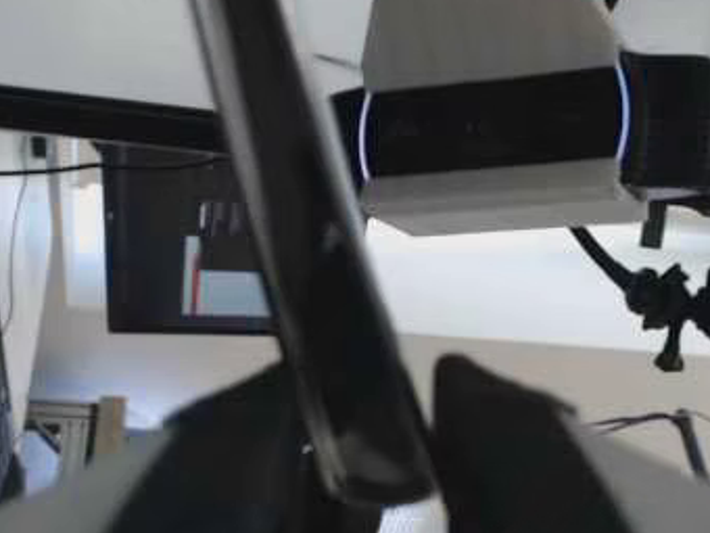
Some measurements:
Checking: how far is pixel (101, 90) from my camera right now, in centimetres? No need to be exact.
84 centimetres
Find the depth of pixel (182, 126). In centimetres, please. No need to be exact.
79 centimetres
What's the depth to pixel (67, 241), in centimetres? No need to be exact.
216 centimetres
